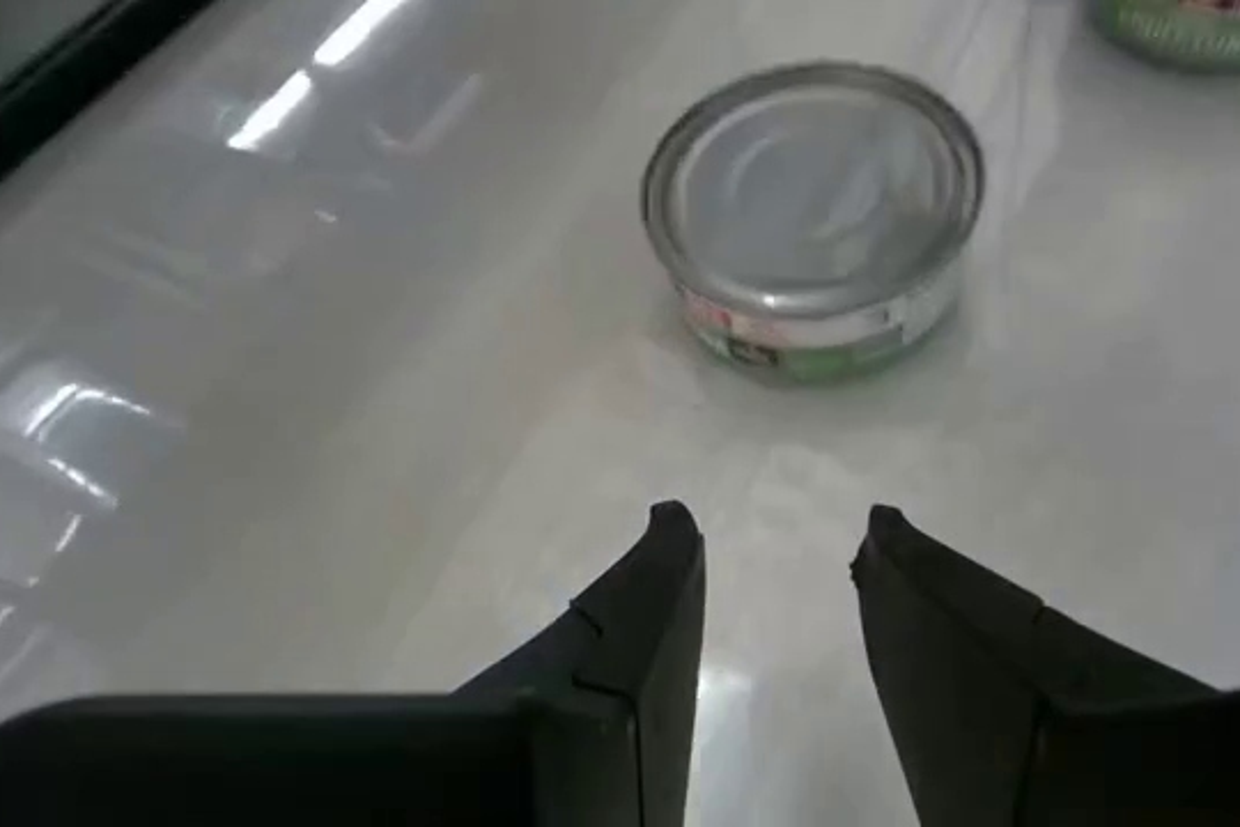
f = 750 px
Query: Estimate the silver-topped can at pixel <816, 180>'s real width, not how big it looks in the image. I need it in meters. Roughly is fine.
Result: 0.09 m.
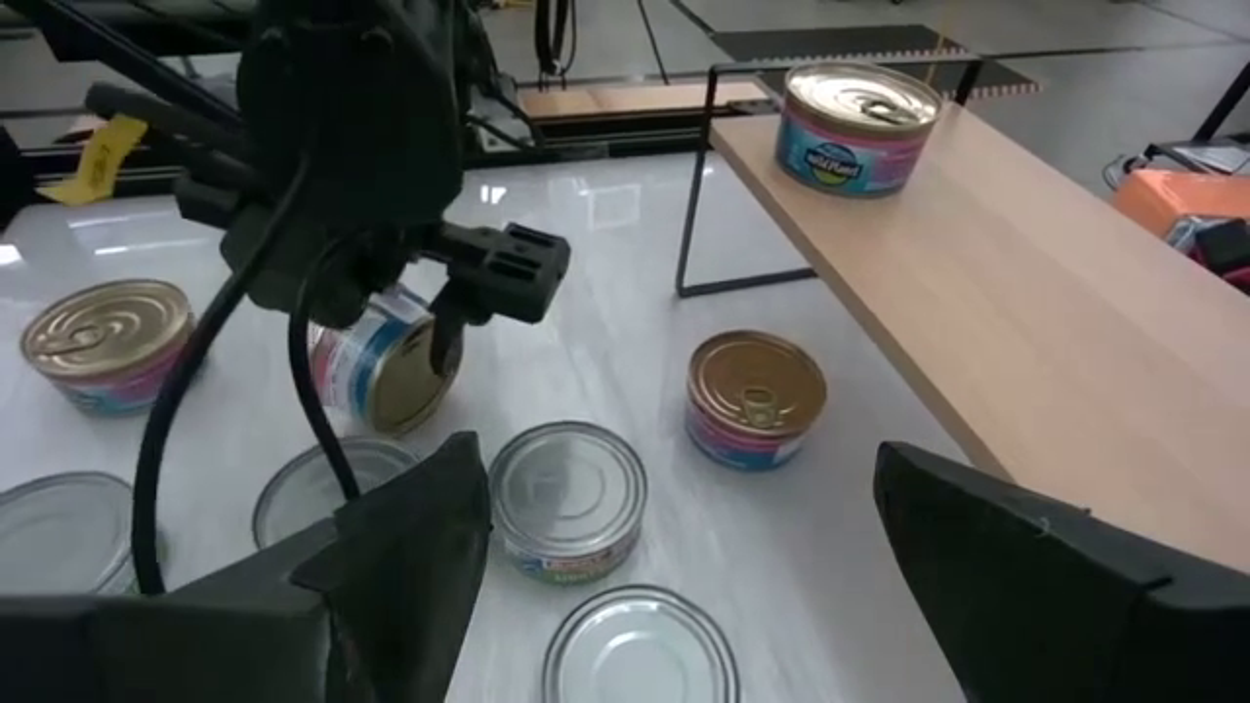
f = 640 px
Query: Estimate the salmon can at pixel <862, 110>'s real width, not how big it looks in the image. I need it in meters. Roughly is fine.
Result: 0.08 m.
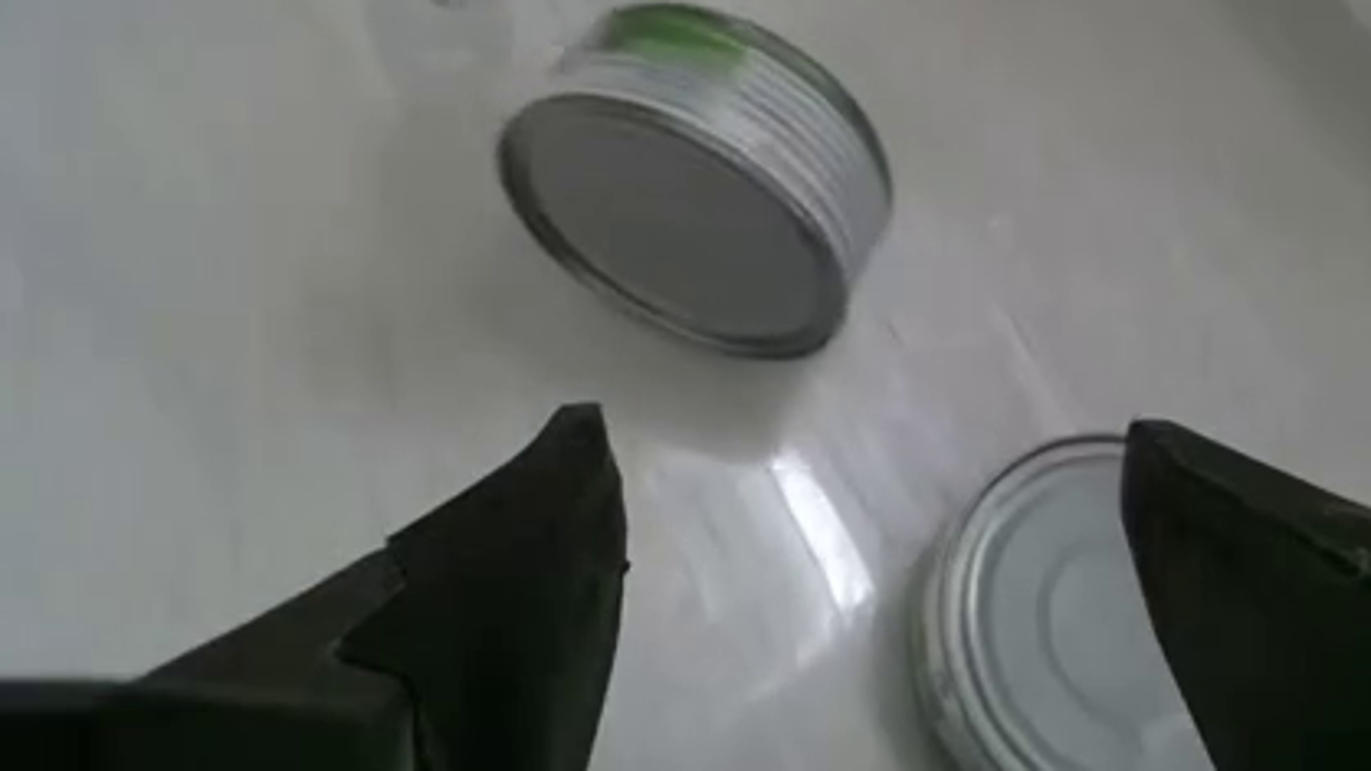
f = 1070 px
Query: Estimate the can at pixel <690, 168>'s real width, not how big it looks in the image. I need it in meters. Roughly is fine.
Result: 0.07 m.
